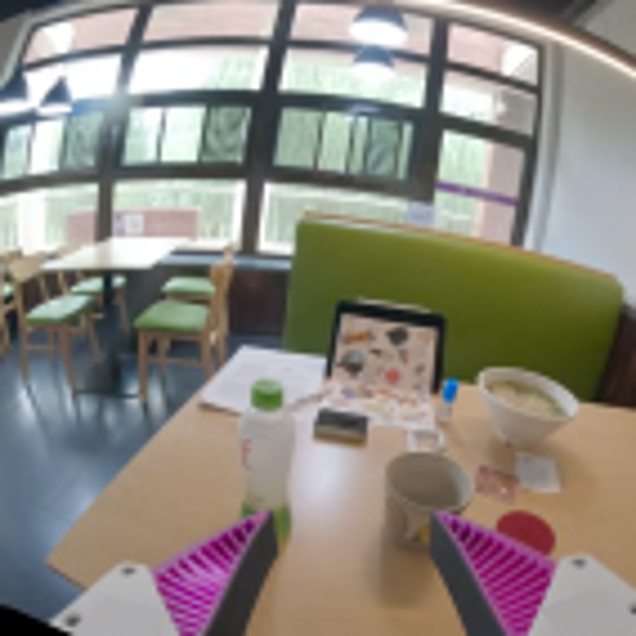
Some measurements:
Question: Work out which of the white bowl @ (526,414) and the green cap @ (266,396) is closer to the camera.
Answer: The green cap.

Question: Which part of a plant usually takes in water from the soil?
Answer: The roots

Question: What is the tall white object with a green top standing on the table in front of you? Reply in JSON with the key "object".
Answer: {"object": "bottle"}

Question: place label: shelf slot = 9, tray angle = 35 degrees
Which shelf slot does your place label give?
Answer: The label gives shelf slot 9.

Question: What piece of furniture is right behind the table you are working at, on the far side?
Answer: A green padded bench

Question: When you look at this picture and think about how far things are from the camera, which would you say is nearer, the framed sign @ (387,347) or the green sofa @ (463,302)?
Answer: The framed sign.

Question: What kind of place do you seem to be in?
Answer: A café or canteen seating area

